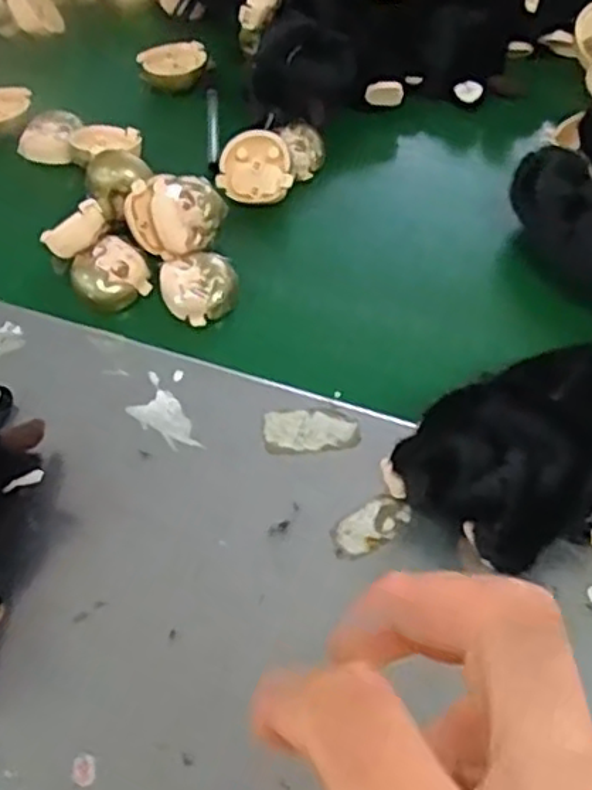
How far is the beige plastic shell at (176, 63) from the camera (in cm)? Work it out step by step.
Edges: (136, 61), (208, 61)
Actual size ≈ 5.6 cm
Apparent size = 208 − 136 = 72 px
Focal length ≈ 820 px
Depth = focal length × actual size / apparent size = 820 × 5.6 / 72 = 63.8 cm
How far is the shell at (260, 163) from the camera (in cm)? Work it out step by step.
Edges: (215, 177), (295, 177)
Actual size ≈ 5.3 cm
Apparent size = 295 − 215 = 80 px
Depth = focal length × actual size / apparent size = 820 × 5.3 / 80 = 54.3 cm
